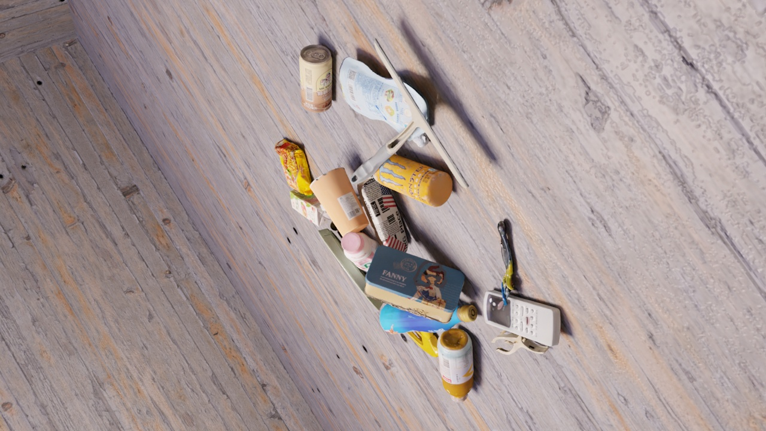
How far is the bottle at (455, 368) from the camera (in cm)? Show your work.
Edges: (453, 328), (459, 401)
True size ~ 14.8 cm
Size in pixels = sqrt((459 - 453)**2 + (401 - 328)**2) = 73 px
Focal length ~ 550 px
Depth = focal length * true size / size in pixels = 550 * 14.8 / 73 = 111.5 cm
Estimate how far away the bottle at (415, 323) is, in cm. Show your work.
Edges: (379, 318), (476, 318)
True size ~ 18.9 cm
Size in pixels = 476 - 379 = 97 px
Depth = focal length * true size / size in pixels = 550 * 18.9 / 97 = 107.2 cm
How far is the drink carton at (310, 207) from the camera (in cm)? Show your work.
Edges: (290, 192), (331, 222)
True size ~ 12.7 cm
Size in pixels = sqrt((331 - 290)**2 + (222 - 192)**2) = 51 px
Depth = focal length * true size / size in pixels = 550 * 12.7 / 51 = 137.0 cm
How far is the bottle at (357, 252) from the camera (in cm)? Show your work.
Edges: (341, 238), (372, 258)
True size ~ 7.5 cm
Size in pixels = sqrt((372 - 341)**2 + (258 - 238)**2) = 37 px
Depth = focal length * true size / size in pixels = 550 * 7.5 / 37 = 111.5 cm
